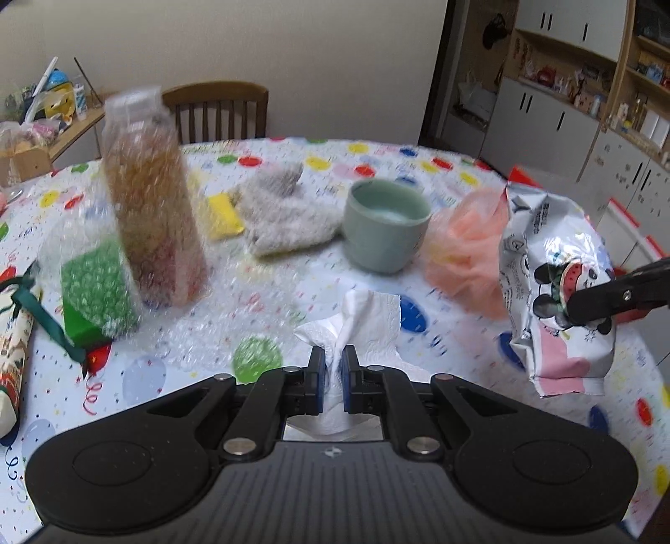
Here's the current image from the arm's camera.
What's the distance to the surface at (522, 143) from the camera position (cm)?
The camera is 183.9 centimeters from the surface at (522, 143).

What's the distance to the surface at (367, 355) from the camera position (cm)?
The camera is 15.3 centimeters from the surface at (367, 355).

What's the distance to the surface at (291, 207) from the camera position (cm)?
The camera is 32.3 centimeters from the surface at (291, 207).

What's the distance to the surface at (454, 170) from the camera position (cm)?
The camera is 54.6 centimeters from the surface at (454, 170).

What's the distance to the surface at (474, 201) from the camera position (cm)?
The camera is 31.2 centimeters from the surface at (474, 201).

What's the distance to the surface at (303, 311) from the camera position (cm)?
The camera is 27.2 centimeters from the surface at (303, 311).

